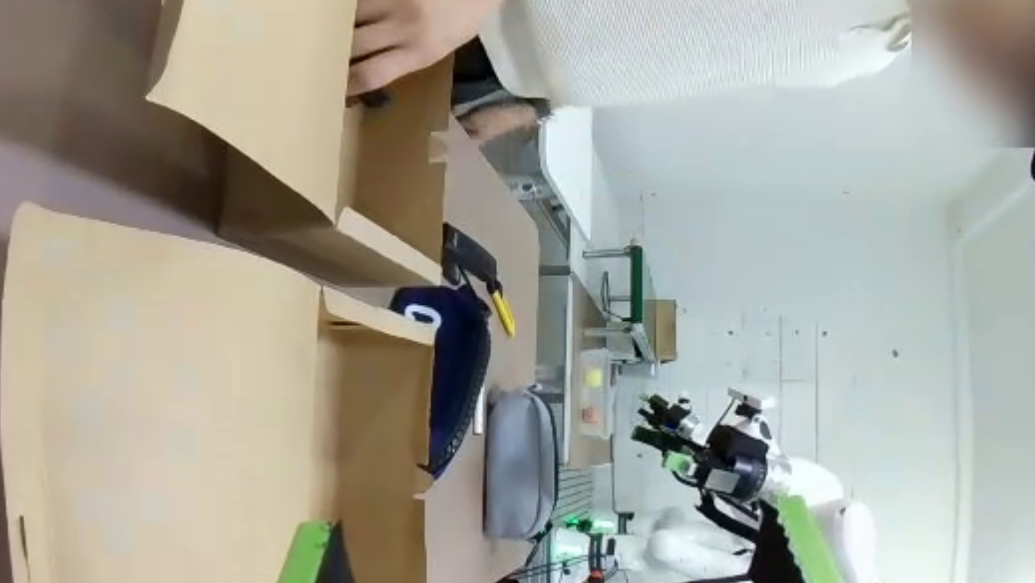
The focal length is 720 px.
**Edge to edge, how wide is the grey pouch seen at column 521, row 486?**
4.0 inches

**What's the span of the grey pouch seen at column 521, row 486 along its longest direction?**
8.2 inches

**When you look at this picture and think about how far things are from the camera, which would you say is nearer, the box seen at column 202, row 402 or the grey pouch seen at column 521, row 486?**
the box

